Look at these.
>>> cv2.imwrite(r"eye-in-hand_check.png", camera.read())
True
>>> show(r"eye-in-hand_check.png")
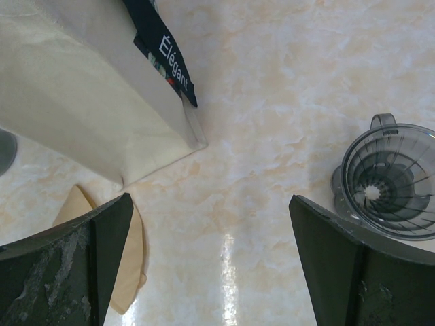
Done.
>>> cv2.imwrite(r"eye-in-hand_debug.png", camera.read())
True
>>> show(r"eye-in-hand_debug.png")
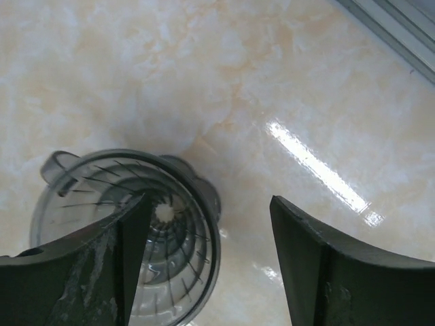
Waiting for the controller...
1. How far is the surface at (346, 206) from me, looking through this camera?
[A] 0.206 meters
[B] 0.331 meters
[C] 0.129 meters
[A]
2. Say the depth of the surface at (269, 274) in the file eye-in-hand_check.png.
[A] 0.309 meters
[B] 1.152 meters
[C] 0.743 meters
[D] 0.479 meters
[A]
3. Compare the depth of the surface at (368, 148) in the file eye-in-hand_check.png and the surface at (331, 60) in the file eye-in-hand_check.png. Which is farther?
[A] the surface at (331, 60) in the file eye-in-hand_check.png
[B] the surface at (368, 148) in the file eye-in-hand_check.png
[A]
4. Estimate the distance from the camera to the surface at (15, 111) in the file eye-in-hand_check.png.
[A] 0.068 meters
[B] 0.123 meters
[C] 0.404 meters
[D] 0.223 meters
[D]
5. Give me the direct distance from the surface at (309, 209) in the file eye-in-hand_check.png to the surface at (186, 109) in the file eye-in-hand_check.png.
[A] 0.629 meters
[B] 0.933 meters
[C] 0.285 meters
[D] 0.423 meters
[C]
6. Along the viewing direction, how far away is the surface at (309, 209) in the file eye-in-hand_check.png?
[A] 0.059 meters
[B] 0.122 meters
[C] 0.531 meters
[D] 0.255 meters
[B]
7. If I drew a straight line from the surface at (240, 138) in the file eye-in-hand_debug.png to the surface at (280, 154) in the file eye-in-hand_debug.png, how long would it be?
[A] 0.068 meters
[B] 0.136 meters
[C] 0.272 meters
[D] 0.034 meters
[D]
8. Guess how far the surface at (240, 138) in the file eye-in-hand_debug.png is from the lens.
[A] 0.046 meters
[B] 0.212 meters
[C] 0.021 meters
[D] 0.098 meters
[B]
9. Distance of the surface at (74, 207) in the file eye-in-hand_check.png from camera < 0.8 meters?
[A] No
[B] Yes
[B]
